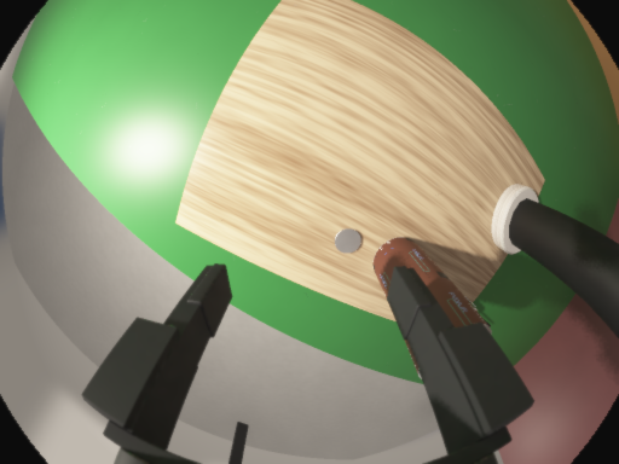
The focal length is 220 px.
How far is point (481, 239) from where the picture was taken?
20.7 cm

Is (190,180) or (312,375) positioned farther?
(312,375)

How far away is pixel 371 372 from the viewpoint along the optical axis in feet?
4.524

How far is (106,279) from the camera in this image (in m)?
1.129

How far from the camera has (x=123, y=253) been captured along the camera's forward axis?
40.66 inches

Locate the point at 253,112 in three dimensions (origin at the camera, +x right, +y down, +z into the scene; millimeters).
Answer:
(-49, -104, 166)

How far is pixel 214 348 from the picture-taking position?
1.299 meters

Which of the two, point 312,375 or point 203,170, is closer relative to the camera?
point 203,170

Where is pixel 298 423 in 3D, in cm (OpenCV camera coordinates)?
(-13.4, 224.0, 184.2)

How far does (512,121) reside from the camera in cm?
15.4

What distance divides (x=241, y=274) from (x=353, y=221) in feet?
0.436

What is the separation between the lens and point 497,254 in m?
0.214

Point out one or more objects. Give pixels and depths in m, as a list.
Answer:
- coin [347, 241]: 0.207 m

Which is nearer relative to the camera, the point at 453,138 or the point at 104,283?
the point at 453,138

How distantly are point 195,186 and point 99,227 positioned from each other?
151.0 cm

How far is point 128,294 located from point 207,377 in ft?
3.262

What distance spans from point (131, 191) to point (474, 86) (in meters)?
0.401

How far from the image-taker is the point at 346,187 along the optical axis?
0.190m
